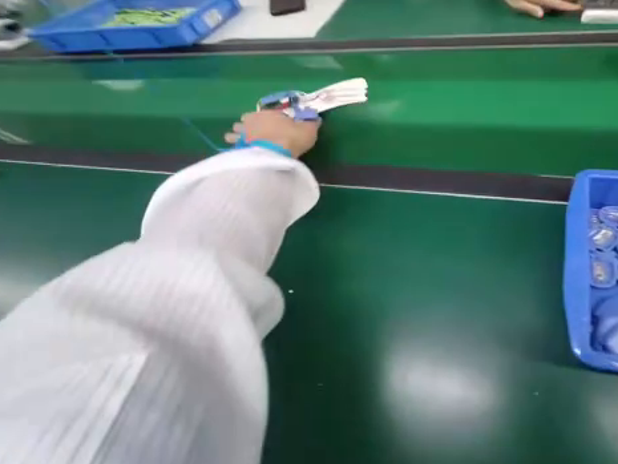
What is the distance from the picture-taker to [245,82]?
120.6cm

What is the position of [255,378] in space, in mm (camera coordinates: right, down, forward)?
(-21, 87, 235)

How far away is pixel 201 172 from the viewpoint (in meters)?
0.348

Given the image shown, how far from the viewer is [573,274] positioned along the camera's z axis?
0.256 m

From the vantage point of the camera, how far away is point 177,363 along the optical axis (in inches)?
7.96

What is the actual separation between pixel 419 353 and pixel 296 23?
762 millimetres

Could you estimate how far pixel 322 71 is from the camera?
43.55 inches

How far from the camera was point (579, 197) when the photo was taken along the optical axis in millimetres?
279

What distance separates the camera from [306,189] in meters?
0.376

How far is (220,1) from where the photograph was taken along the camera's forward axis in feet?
2.764

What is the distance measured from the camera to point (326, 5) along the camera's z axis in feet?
2.570

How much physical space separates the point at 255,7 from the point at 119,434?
0.986 metres

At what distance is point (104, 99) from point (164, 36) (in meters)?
0.707

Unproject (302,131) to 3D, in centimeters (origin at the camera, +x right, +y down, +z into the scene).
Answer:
(-1.0, -14.1, 44.3)

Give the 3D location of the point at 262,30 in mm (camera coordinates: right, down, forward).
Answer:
(-100, -507, 748)
